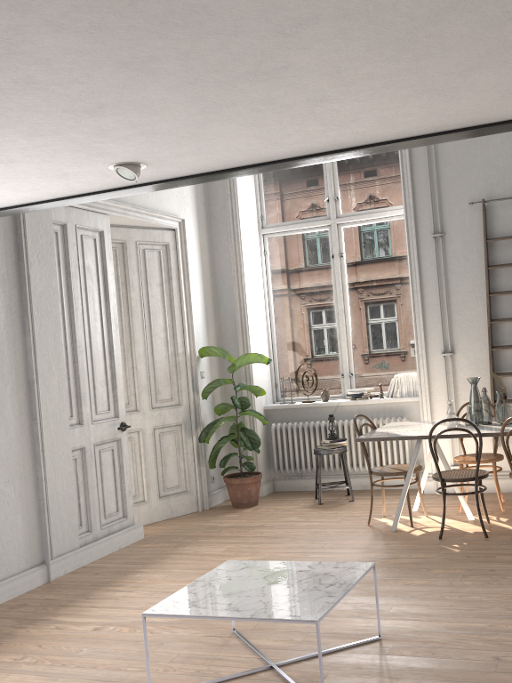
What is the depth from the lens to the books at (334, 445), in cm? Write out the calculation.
Opposite edges: (317, 445), (347, 444)
Physical size across the view ~ 29.7 cm
Apparent size = sqrt((347 - 317)**2 + (445 - 444)**2) = 30 px
Focal length ~ 790 px
Depth = focal length * physical size / apparent size = 790 * 29.7 / 30 = 782.1 cm
